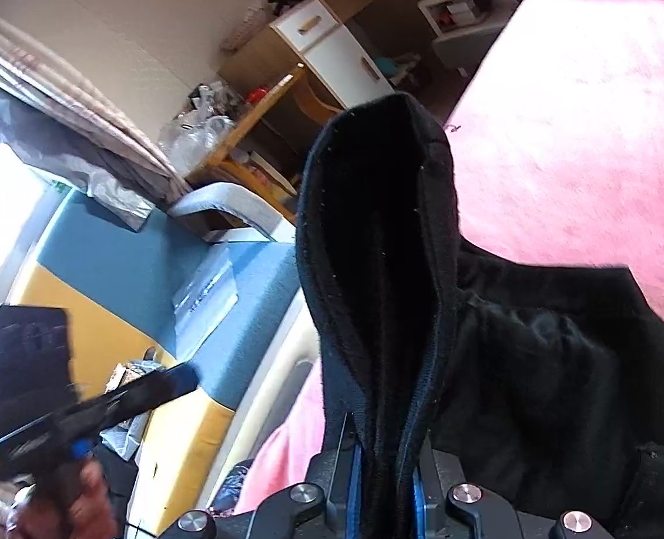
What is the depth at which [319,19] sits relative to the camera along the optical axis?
1.187m

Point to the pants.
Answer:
(532,376)

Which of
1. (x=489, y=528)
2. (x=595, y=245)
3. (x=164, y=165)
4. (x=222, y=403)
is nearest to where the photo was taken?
(x=489, y=528)

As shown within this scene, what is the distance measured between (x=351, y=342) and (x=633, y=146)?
366mm

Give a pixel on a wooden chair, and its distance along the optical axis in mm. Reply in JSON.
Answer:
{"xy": [313, 101], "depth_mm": 1215}

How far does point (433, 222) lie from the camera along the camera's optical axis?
0.090 meters

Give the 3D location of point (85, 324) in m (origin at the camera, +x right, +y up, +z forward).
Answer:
(-0.936, -0.159, 1.118)

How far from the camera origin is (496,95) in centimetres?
44.8

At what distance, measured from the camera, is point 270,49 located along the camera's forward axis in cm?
119.6

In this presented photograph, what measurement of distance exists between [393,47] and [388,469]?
2163mm

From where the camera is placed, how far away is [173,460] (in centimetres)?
71.9

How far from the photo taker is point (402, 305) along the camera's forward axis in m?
0.098

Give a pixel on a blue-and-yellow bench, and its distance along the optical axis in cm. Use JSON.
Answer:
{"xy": [120, 269], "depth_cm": 121.2}

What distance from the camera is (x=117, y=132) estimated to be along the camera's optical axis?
1059 millimetres

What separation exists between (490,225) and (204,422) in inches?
27.50

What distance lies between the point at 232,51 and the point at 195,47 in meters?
0.198

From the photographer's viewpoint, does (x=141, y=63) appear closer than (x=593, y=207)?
No

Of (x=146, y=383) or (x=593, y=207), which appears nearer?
(x=146, y=383)

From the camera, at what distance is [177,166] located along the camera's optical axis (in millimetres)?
1205

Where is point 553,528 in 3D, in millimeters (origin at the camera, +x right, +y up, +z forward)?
(46, -54, 51)
